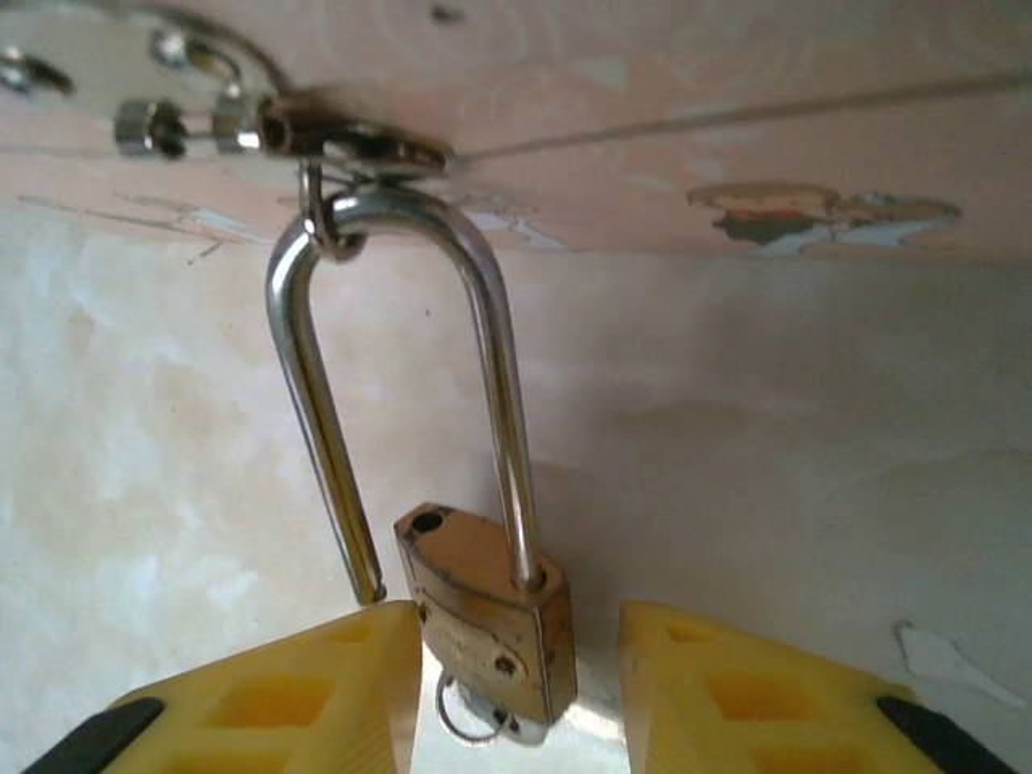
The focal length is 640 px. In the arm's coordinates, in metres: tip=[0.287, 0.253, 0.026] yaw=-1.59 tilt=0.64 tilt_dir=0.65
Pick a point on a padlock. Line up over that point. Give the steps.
Padlock: pixel (486, 613)
Going straight down, the gripper lands at: (520, 633)
Gap right in the image ≈ -0.002 m
Gap up in the image ≈ 0.005 m
Image right, in the arm's axes = (cos(yaw), sin(yaw)) = (cos(-1.59), sin(-1.59)) = (-0.019, -1.000)
Image up, in the arm's axes = (-sin(yaw), cos(yaw)) = (1.000, -0.019)
Move = gap right * image right + gap up * image up = -0.002 * (-0.019, -1.000) + 0.005 * (1.000, -0.019) = (0.005, 0.002) m
Goal = tip + move = (0.287, 0.253) + (0.005, 0.002) = (0.292, 0.255) m
Distance to move = sqrt(0.005^2 + 0.002^2) = 0.005 m
Lined up already (within 0.02 m)? 0.005 < 0.02, so yes
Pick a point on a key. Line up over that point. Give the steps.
Key: pixel (468, 716)
Going straight down, the gripper lands at: (520, 633)
Gap right in the image ≈ -0.018 m
Gap up in the image ≈ -0.022 m
Image right, in the arm's axes = (cos(yaw), sin(yaw)) = (cos(-1.59), sin(-1.59)) = (-0.019, -1.000)
Image up, in the arm's axes = (-sin(yaw), cos(yaw)) = (1.000, -0.019)
Move = gap right * image right + gap up * image up = -0.018 * (-0.019, -1.000) + (-0.022) * (1.000, -0.019) = (-0.022, 0.018) m
Goal = tip + move = (0.287, 0.253) + (-0.022, 0.018) = (0.265, 0.271) m
Distance to move = sqrt((-0.022)^2 + 0.018^2) = 0.028 m
Lined up already (within 0.02 m)? 0.028 >= 0.02, so no
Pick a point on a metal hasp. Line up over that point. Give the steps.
Metal hasp: pixel (345, 155)
Going straight down, the gripper lands at: (520, 633)
Gap right in the image ≈ 0.006 m (measured parallel to the ground, though from here the point appears left of the landing spot)
Gap up in the image ≈ 0.053 m
Image right, in the arm's axes = (cos(yaw), sin(yaw)) = (cos(-1.59), sin(-1.59)) = (-0.019, -1.000)
Image up, in the arm's axes = (-sin(yaw), cos(yaw)) = (1.000, -0.019)
Move = gap right * image right + gap up * image up = 0.006 * (-0.019, -1.000) + 0.053 * (1.000, -0.019) = (0.053, -0.007) m
Goal = tip + move = (0.287, 0.253) + (0.053, -0.007) = (0.340, 0.246) m
Distance to move = sqrt(0.053^2 + (-0.007)^2) = 0.053 m
Lined up already (within 0.02 m)? 0.053 >= 0.02, so no
